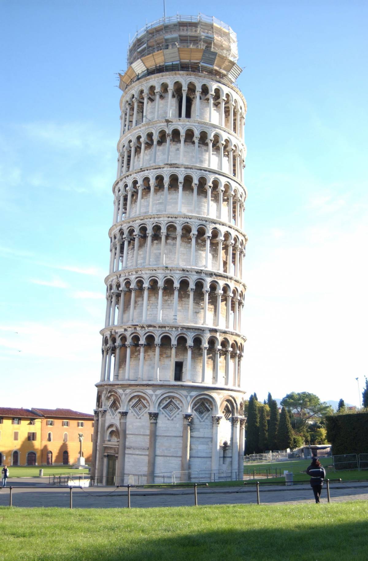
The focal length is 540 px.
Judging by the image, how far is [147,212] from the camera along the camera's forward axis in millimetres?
45844

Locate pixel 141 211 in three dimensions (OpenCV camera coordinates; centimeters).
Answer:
(-366, -590, 4609)

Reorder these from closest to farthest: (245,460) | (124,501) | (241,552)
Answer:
(241,552) < (124,501) < (245,460)

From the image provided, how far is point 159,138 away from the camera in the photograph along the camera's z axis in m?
46.9

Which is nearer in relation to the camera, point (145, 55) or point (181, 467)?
point (181, 467)

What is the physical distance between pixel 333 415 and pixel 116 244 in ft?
78.0

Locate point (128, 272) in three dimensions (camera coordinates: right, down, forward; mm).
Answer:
(-4521, -626, 44031)

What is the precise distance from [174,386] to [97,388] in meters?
7.80

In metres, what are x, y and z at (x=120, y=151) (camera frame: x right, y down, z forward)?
(-5.98, -12.13, 50.66)

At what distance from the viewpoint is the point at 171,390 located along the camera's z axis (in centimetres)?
4053

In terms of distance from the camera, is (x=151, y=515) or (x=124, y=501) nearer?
(x=151, y=515)

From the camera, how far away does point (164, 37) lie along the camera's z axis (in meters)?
50.8

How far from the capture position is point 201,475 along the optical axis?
130 ft

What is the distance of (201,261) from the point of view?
146 feet

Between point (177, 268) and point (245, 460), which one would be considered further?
point (245, 460)

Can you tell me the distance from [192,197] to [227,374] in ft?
49.3

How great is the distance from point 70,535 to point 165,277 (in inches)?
1148

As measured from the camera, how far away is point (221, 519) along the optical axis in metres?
16.3

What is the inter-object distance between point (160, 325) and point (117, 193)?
14301mm

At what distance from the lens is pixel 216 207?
153 feet

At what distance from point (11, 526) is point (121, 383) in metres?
25.9

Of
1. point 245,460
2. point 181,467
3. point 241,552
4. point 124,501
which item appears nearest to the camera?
point 241,552

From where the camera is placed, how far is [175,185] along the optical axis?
46.1m
